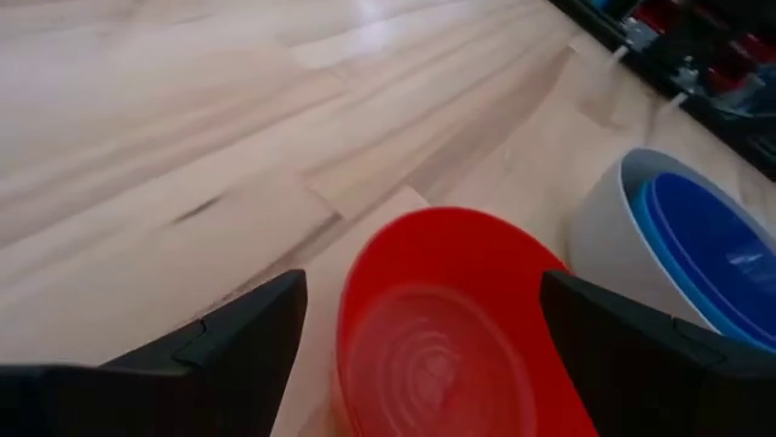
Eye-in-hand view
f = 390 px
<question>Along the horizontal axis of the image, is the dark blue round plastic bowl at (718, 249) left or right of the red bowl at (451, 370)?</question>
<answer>right</answer>
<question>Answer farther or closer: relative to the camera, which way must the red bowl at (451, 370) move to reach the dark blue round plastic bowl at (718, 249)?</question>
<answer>farther</answer>
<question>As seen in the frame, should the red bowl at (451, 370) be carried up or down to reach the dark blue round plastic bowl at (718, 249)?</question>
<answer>up</answer>
